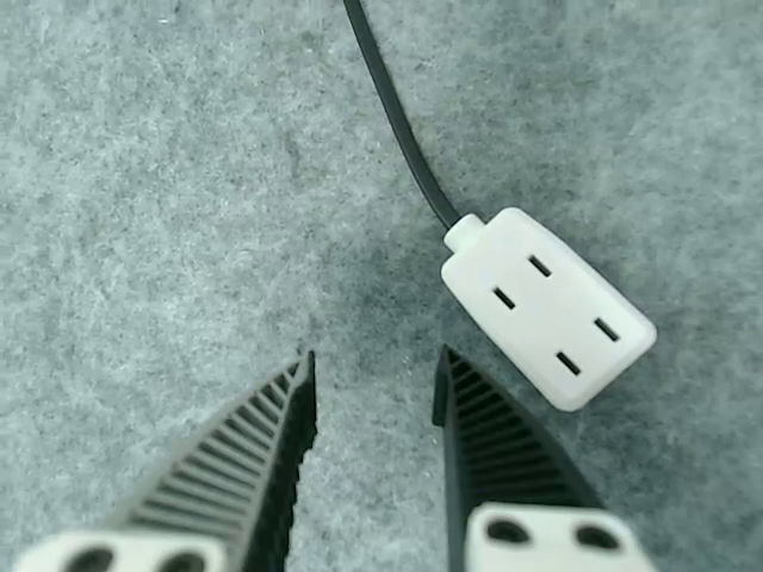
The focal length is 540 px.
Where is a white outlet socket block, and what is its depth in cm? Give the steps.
Location: (570, 333)
Opposite edges: (459, 221), (615, 376)
Apparent size = √((615 - 459)² + (376 - 221)²) = 220 px
Actual size ≈ 5.4 cm
Distance = focal length × actual size / apparent size = 540 × 5.4 / 220 = 13.3 cm
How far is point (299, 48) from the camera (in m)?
0.177
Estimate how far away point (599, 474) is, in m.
0.145
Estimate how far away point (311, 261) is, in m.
0.170
